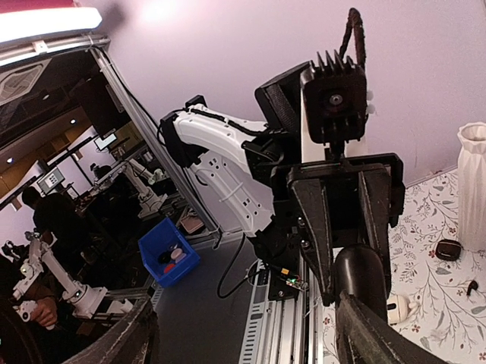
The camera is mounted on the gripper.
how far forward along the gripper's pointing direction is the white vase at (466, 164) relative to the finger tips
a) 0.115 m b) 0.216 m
b
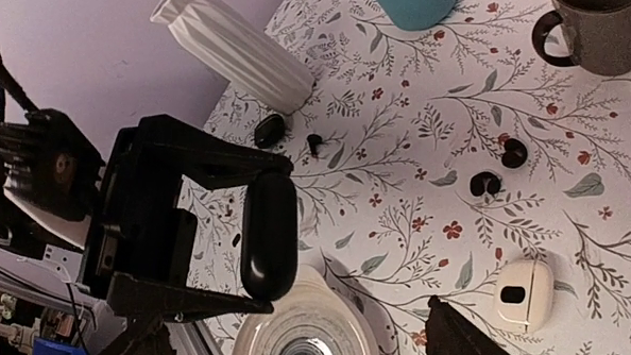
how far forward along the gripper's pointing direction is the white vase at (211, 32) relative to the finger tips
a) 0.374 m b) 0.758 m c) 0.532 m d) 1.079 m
a
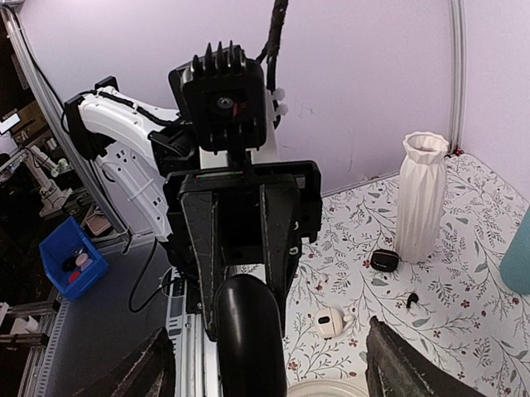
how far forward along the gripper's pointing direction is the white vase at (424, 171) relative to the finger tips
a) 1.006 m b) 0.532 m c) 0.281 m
c
